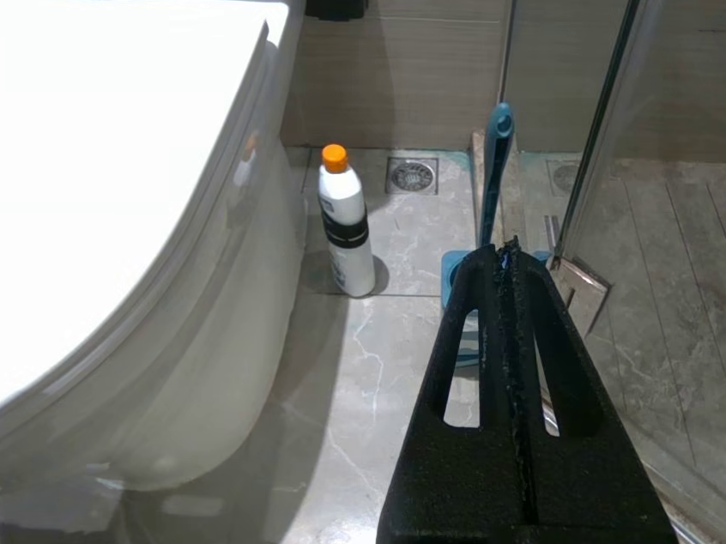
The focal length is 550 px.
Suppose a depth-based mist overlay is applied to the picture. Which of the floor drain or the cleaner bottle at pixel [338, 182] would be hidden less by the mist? The cleaner bottle
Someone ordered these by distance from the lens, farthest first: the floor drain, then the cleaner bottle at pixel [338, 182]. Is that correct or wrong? Correct
